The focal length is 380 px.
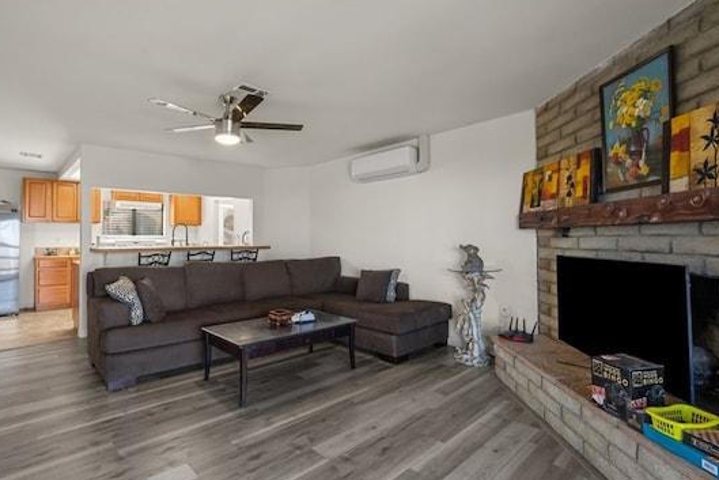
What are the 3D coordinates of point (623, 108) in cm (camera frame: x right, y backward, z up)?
(172, -258, 87)

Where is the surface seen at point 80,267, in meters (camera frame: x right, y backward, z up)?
(-3.51, -4.49, -0.34)

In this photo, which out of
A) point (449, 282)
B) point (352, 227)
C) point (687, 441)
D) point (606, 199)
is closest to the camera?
point (687, 441)

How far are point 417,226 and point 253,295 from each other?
89.5 inches

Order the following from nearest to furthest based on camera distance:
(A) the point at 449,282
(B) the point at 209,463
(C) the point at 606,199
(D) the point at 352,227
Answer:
(B) the point at 209,463 → (C) the point at 606,199 → (A) the point at 449,282 → (D) the point at 352,227

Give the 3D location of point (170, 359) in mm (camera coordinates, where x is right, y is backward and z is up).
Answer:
(-1695, -3258, -1067)

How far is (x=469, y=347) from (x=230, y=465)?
258cm

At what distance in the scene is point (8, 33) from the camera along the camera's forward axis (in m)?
2.09

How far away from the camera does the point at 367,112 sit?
146 inches

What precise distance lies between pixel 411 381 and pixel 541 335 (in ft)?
4.12

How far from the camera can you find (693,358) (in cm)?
217

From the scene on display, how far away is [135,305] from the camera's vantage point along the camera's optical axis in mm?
3223

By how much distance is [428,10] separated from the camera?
206cm

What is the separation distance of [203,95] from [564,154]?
10.2 ft

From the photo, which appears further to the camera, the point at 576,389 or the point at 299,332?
the point at 299,332

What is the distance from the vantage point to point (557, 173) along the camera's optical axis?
3.27 metres

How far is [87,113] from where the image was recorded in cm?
344

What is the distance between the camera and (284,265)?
5217mm

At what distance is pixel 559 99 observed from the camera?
336 cm

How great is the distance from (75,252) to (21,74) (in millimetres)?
5162

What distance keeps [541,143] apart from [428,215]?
149cm

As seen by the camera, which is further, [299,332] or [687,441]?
[299,332]

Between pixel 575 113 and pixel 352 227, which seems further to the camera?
pixel 352 227
